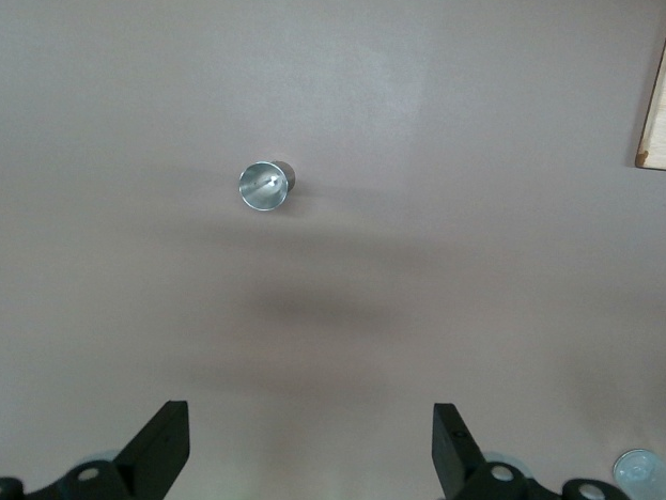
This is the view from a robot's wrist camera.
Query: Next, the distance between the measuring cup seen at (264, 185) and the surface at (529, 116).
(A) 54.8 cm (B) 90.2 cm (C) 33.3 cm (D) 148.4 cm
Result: C
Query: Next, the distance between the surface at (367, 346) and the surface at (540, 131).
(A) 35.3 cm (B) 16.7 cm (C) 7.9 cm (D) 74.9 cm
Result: A
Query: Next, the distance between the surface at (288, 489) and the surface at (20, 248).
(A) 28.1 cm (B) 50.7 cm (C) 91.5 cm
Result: B
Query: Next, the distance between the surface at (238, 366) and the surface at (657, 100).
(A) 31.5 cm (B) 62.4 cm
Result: B
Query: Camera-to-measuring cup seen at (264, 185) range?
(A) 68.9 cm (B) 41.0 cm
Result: B
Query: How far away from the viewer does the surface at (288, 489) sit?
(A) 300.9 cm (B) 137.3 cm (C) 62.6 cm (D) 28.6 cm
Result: C
